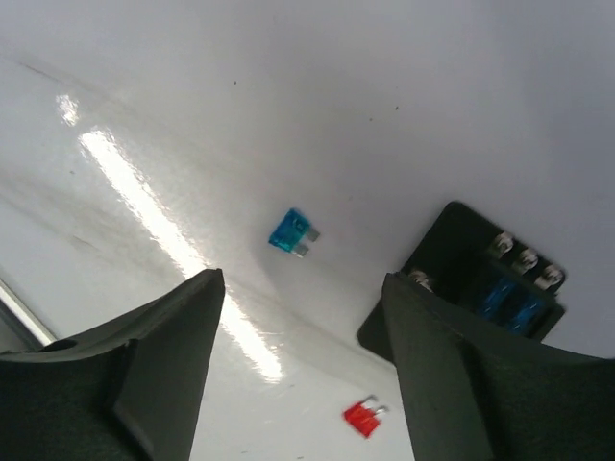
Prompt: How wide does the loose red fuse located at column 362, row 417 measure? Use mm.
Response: 18 millimeters

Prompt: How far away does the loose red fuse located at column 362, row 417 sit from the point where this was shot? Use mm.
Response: 201 millimeters

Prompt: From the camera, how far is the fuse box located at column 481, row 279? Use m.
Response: 0.175 meters

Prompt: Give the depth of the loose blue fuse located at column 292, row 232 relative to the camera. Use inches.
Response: 7.0 inches

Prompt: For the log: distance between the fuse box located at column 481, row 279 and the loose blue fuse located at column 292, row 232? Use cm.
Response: 9.1 centimeters

